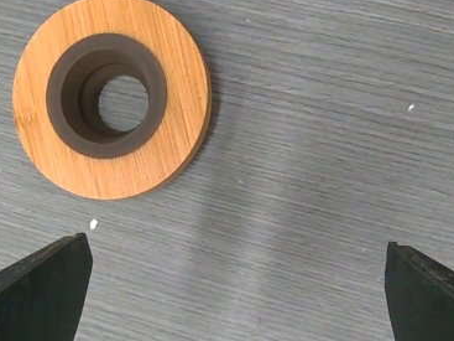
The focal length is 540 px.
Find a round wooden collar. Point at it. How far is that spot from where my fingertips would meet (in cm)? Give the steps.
Where the fingertips would meet: at (233, 254), depth ≈ 14.9 cm
Round wooden collar: at (111, 37), depth ≈ 25.7 cm
Ahead = object depth - fingertip depth = 25.7 - 14.9 = 10.8 cm
Right of the fingertips ≈ -6.1 cm
Down from the fingertips ≈ -9.2 cm
Total distance = √(ahead² + right² + down²) = √(10.8² + (-6.1)² + (-9.2)²) = 15.4 cm
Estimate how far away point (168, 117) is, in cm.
25.4
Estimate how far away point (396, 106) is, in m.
0.26
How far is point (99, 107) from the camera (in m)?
0.28
